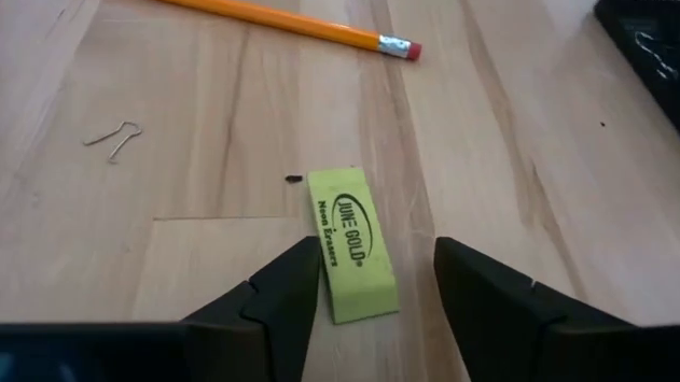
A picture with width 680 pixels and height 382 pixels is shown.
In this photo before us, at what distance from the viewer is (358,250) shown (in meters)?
0.10

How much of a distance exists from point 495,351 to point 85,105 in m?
0.14

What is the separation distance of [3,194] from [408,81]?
135mm

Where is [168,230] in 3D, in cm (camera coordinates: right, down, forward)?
(-4.9, 1.1, 10.0)

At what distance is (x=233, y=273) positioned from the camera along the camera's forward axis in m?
0.10

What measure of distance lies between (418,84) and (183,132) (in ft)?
0.28

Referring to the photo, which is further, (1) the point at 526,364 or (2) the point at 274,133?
(2) the point at 274,133

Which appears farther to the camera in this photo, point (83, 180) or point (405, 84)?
point (405, 84)

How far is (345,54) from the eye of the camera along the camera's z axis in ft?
0.45

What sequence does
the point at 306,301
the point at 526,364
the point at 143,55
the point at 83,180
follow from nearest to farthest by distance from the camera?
the point at 526,364 < the point at 306,301 < the point at 83,180 < the point at 143,55

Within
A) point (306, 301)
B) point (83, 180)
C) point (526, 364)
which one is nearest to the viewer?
point (526, 364)

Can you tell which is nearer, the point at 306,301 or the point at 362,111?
the point at 306,301

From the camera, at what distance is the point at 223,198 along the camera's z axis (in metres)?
0.10

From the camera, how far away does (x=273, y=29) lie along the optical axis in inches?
5.45

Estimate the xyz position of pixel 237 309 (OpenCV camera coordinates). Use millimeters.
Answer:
(-19, 22, 64)

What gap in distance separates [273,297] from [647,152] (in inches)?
5.92

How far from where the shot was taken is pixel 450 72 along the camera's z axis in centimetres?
14.0

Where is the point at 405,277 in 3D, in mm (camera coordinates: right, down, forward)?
(19, 25, 101)

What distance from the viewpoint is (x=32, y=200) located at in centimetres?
10.0

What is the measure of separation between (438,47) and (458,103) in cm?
3.0

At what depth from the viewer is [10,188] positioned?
101 mm

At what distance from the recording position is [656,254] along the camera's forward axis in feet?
0.37

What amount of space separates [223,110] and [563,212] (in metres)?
0.12
